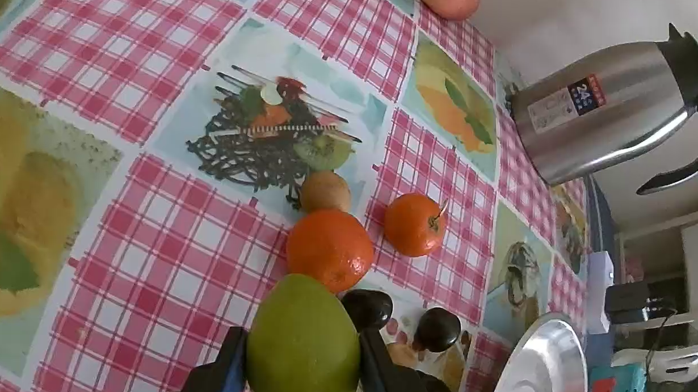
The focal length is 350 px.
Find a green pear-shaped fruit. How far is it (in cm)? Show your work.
Pixel: (304, 342)
Edges: (246, 348), (359, 354)
Size in the image = sqrt((359 - 246)^2 + (354 - 348)^2) = 113 px
Real size: about 3.4 cm
Depth = focal length * real size / size in the image = 350 * 3.4 / 113 = 10.5 cm
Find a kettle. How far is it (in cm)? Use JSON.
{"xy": [559, 135], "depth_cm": 28.3}
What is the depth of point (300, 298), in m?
0.107
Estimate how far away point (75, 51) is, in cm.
13.8
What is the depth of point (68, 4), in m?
0.138
